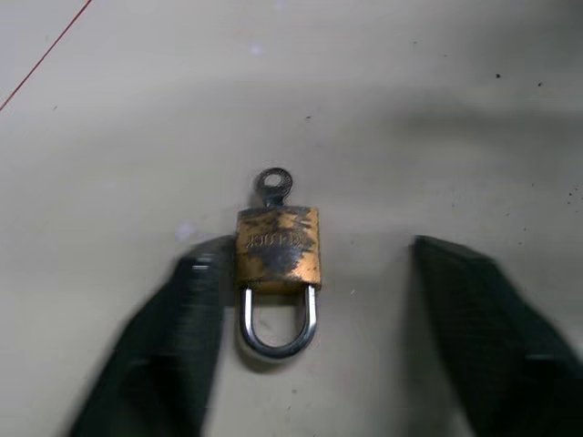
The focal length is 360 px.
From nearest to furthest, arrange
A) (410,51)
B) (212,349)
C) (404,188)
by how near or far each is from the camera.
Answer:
(212,349), (404,188), (410,51)

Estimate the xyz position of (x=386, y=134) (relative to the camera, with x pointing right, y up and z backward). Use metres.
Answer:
(0.031, 0.028, -0.116)

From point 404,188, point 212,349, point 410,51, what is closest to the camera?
point 212,349

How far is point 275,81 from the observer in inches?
5.19

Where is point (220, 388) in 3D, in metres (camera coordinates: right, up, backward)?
(-0.017, -0.040, -0.084)

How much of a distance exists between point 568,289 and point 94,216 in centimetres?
13.3

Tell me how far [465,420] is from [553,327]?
0.093 feet

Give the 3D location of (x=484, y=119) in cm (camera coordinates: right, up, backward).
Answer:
(6.3, 3.3, -11.6)

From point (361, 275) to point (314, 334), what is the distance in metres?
0.020

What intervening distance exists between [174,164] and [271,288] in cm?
5.5

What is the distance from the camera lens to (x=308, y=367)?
0.086 meters

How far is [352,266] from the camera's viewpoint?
9.7cm

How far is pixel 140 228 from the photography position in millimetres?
105

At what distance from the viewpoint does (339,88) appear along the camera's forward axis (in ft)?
0.418

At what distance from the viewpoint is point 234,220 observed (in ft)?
0.344

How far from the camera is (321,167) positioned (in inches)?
4.40

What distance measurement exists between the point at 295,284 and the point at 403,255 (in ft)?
0.102

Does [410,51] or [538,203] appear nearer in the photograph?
[538,203]

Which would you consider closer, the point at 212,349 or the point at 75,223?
the point at 212,349

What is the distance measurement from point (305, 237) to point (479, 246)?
1.88 inches

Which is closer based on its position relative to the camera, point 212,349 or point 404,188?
point 212,349

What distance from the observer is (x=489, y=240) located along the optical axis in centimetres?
9.8

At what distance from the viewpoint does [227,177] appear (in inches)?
4.43
